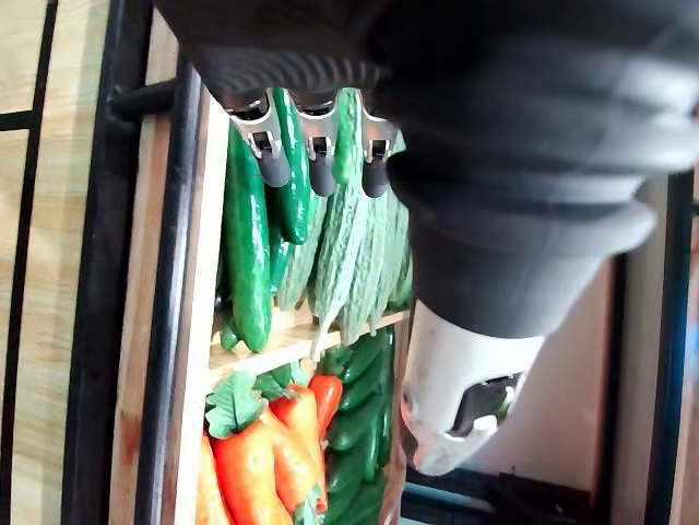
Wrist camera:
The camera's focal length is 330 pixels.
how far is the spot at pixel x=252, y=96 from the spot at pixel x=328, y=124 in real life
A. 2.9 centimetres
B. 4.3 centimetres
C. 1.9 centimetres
B. 4.3 centimetres
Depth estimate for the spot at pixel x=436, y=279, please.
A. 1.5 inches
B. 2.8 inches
B. 2.8 inches
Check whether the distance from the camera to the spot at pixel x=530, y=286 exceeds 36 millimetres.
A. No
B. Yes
B. Yes
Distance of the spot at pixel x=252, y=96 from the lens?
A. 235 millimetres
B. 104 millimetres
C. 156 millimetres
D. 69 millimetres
B. 104 millimetres
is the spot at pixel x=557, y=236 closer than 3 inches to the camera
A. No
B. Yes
B. Yes
